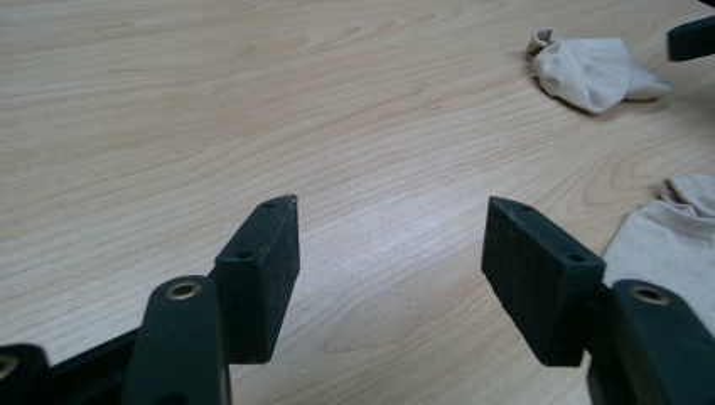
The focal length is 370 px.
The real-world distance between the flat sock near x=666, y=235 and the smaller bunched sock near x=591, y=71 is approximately 14 centimetres.
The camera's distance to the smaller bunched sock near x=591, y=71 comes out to 28 centimetres.
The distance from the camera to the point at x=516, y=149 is 24 centimetres.
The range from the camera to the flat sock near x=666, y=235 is 20 centimetres.
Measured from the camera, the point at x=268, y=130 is 23 centimetres away.
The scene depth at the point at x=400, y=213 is 20 centimetres.
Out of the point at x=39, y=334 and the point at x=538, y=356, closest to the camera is the point at x=538, y=356.
